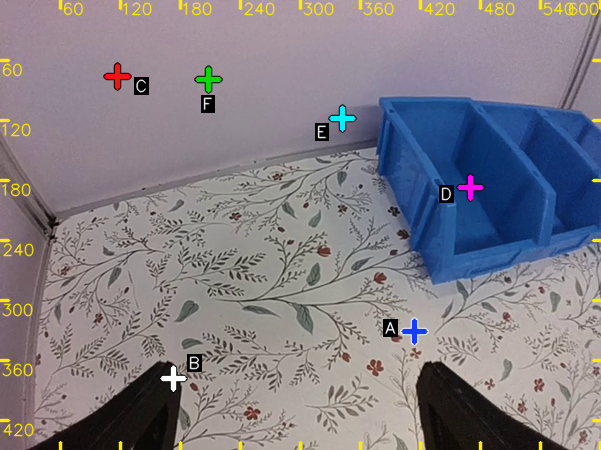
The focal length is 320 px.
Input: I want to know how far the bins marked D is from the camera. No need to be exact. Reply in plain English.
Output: It's 436 mm away.
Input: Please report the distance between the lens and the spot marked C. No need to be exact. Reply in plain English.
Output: That's 340 mm.
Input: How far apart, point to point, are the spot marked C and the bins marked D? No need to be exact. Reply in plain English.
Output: Close to 522 mm.
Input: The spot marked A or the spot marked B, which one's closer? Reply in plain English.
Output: The spot marked B, I think.
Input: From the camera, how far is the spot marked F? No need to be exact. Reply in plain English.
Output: I'd say 388 mm.
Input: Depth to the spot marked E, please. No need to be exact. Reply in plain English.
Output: It's about 500 mm away.
